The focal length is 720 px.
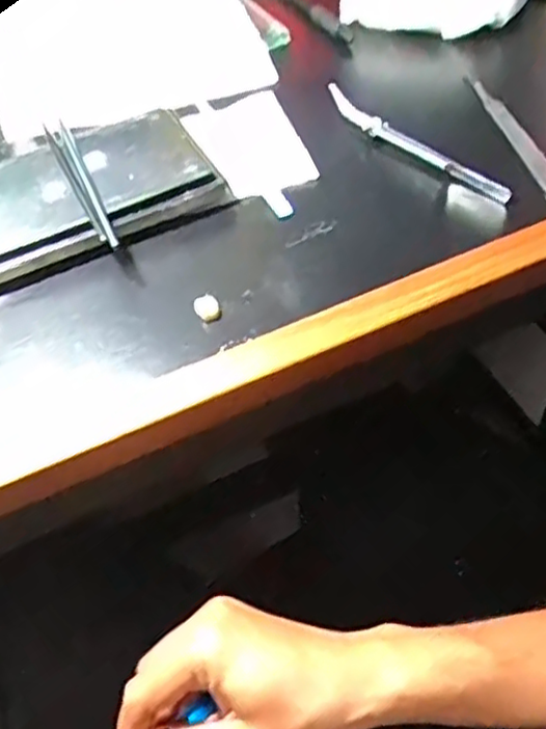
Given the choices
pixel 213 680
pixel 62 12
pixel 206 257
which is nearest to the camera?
pixel 213 680

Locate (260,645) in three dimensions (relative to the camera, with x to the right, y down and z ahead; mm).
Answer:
(-6, 135, 336)

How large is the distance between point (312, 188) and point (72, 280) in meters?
0.150

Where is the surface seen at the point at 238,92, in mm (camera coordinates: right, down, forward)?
(-24, -186, 513)

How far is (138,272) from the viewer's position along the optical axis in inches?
15.86

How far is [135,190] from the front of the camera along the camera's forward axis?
413 mm

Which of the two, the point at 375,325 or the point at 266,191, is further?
the point at 266,191

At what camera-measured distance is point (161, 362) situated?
0.368 m

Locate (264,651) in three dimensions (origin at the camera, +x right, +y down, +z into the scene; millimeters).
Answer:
(-4, 137, 334)

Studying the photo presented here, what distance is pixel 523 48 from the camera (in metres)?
0.587

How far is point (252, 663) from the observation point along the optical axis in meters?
0.331

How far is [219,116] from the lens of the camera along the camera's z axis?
1.604 feet

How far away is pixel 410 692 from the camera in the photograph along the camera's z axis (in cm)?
33.0

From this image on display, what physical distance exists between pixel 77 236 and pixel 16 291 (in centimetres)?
4.6

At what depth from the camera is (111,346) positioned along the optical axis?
1.227 feet

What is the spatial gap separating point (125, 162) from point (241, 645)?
0.281 metres

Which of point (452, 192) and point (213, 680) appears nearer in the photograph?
point (213, 680)

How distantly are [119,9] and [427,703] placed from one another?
532 mm

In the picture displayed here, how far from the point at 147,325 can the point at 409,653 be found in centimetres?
21.1

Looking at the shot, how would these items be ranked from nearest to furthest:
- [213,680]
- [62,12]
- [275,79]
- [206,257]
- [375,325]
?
[213,680] < [375,325] < [206,257] < [275,79] < [62,12]

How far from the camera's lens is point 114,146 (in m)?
0.446

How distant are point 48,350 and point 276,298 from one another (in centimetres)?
12.1

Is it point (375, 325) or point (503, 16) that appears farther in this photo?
point (503, 16)
